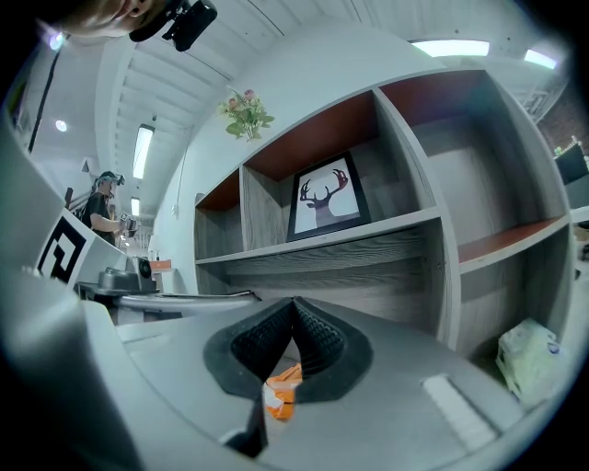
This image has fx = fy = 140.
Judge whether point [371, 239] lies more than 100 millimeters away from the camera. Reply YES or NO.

YES.

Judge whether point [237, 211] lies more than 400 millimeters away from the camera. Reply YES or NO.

YES.

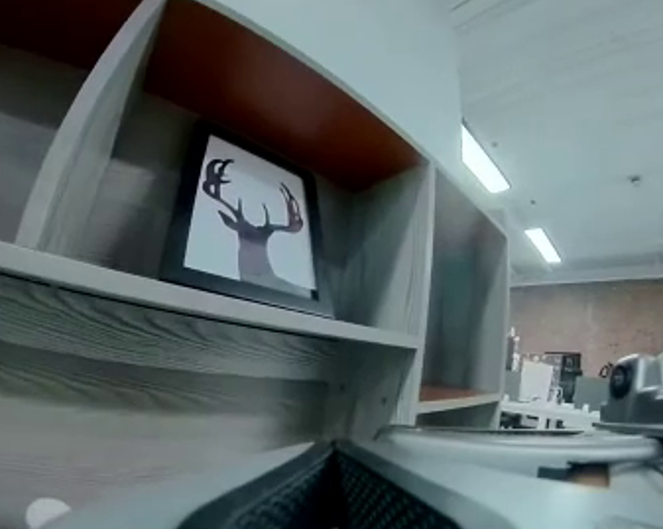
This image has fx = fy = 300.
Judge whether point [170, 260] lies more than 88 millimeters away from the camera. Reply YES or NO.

YES.

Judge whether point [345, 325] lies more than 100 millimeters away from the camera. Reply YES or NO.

YES.

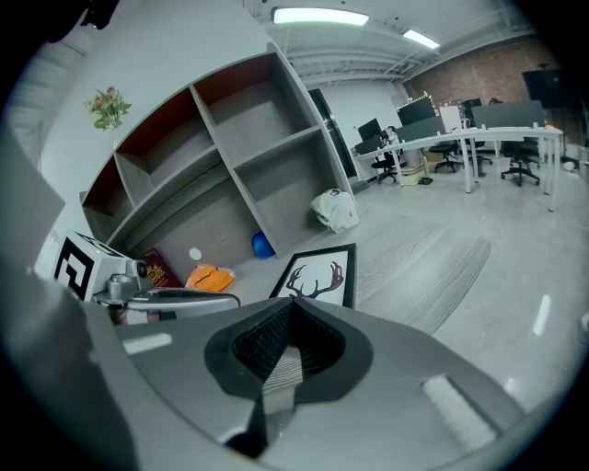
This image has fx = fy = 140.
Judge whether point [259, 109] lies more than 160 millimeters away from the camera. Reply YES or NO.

YES.

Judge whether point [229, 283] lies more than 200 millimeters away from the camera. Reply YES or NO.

YES.

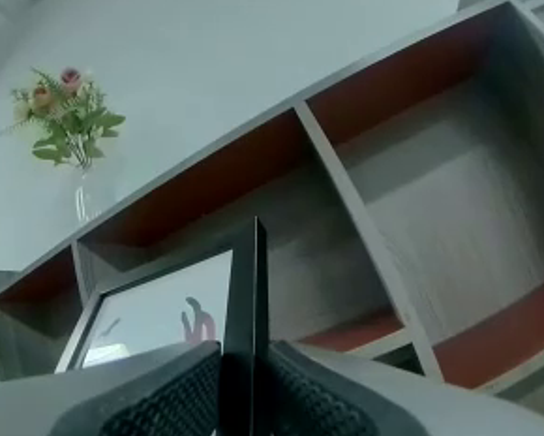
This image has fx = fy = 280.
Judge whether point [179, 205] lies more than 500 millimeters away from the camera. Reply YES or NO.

NO.

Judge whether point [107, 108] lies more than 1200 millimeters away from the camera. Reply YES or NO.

NO.

